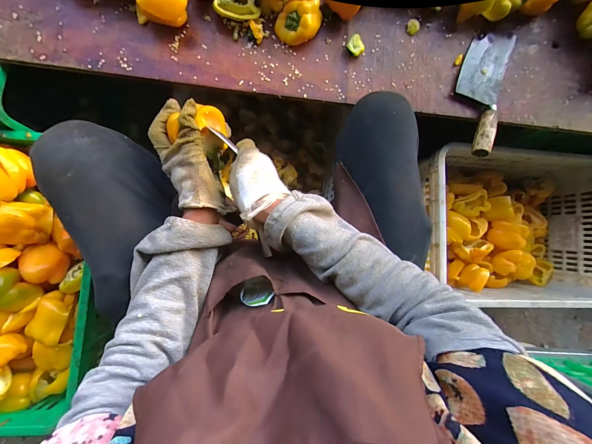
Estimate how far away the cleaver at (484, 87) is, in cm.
50.9
